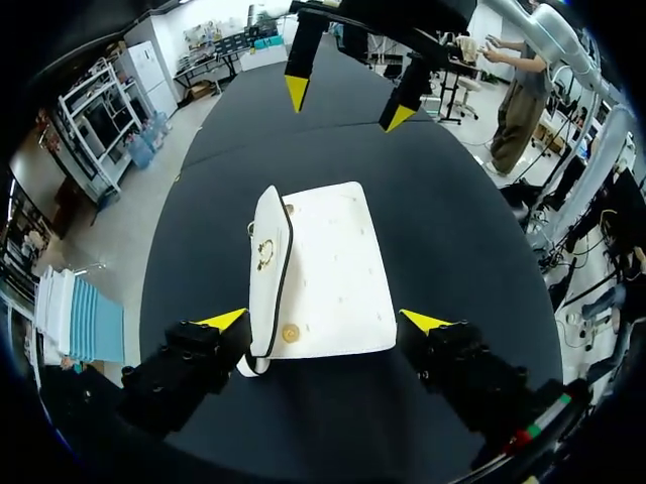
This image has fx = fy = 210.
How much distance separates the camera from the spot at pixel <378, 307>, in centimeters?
18.6 cm

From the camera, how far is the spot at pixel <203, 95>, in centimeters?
340.9 cm

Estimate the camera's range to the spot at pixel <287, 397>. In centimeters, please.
19.5 cm

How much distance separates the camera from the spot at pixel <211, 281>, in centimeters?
27.9 cm

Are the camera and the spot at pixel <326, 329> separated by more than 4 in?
yep

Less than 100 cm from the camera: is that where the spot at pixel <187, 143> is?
nope

